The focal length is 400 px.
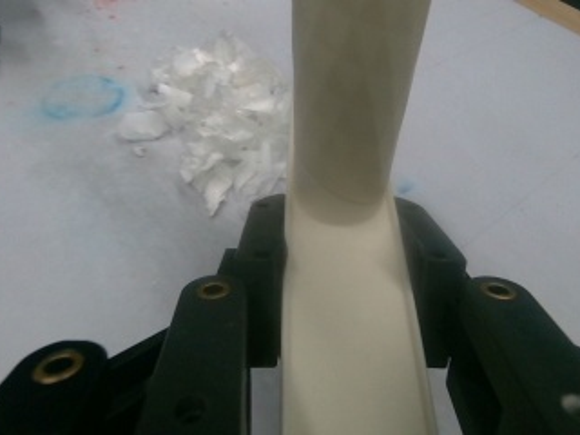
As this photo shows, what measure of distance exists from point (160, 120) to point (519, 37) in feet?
1.021

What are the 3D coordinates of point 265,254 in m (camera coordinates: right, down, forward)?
(-0.005, 0.008, 0.083)

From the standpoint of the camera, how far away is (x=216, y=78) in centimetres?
27.2

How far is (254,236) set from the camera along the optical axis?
0.291ft

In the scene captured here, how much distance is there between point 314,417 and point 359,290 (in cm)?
2.7

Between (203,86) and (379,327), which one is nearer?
(379,327)

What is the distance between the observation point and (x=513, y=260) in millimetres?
202

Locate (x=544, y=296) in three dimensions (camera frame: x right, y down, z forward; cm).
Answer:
(12.7, 3.9, 19.1)

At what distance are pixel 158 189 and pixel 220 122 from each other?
6.0 cm

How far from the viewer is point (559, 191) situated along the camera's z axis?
23.3 centimetres

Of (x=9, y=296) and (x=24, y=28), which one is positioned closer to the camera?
(x=9, y=296)

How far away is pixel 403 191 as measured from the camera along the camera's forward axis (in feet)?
0.738

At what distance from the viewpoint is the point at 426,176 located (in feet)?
0.765

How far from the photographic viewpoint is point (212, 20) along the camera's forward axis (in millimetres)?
319

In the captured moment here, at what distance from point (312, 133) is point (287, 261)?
3.0cm

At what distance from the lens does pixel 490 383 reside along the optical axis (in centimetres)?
6.2

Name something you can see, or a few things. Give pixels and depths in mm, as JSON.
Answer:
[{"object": "handle", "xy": [354, 93], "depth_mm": 79}, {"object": "scraps", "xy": [212, 136], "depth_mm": 239}]

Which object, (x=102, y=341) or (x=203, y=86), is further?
(x=203, y=86)
